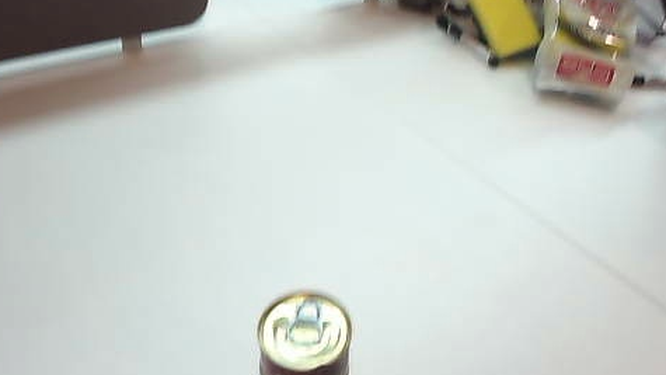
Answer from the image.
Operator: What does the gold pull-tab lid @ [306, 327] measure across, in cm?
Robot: 5.2 cm
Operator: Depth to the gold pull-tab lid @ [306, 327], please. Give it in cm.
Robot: 36.6 cm
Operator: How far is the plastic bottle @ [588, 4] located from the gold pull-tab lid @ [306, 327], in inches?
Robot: 26.5 in
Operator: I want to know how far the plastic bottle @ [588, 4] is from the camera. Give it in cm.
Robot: 85.7 cm
